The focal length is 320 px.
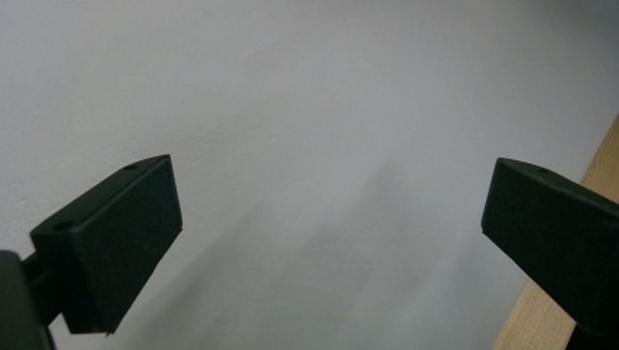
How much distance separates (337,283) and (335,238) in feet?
0.058

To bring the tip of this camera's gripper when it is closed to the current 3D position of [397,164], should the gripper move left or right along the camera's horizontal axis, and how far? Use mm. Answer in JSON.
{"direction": "right", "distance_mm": 31}

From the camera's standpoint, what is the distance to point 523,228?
0.244ft

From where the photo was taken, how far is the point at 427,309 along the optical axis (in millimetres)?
118

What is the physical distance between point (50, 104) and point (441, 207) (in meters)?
0.184

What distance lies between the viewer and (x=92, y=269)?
59 millimetres

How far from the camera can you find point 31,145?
0.437 feet

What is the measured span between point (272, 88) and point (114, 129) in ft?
0.248

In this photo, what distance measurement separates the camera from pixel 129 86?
0.154 meters

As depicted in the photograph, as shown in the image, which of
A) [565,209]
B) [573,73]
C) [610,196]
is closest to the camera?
[565,209]

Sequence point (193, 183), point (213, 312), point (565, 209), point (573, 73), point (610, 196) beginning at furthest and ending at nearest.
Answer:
1. point (573, 73)
2. point (610, 196)
3. point (193, 183)
4. point (213, 312)
5. point (565, 209)

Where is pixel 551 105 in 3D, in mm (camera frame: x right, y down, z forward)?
(138, -39, 178)

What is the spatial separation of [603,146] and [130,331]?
0.236 metres

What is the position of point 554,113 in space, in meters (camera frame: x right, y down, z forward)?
(0.138, -0.034, 0.175)

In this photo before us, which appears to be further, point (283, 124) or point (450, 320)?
point (283, 124)

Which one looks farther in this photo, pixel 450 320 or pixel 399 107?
pixel 399 107

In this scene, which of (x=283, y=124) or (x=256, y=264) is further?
(x=283, y=124)

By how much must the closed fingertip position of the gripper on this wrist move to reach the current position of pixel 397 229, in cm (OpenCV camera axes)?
(2.7, 1.6, 2.0)

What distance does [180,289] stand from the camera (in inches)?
4.43

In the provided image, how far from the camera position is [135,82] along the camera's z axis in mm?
155

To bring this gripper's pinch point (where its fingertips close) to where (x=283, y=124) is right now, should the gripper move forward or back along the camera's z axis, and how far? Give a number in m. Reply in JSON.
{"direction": "forward", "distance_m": 0.039}

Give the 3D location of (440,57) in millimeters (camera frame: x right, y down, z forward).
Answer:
(79, -70, 187)

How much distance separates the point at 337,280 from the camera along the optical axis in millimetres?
120

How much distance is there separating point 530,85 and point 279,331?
0.192 metres

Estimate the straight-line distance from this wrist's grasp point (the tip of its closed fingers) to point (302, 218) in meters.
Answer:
0.024

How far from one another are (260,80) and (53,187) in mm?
102

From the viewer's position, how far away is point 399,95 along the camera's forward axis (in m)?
0.169
